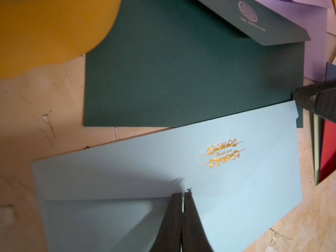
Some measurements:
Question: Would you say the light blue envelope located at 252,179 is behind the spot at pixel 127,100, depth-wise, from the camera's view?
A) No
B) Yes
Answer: B

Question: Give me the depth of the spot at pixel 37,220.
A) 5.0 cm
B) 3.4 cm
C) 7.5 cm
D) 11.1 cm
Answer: C

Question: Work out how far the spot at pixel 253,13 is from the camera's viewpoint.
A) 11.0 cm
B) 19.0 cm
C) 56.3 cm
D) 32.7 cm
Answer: A

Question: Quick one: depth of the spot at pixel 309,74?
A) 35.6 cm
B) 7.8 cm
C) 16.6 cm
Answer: C

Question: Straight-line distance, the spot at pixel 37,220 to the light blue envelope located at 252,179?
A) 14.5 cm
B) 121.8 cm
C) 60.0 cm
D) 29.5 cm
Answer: A

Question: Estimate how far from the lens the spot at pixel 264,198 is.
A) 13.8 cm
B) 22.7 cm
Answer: A

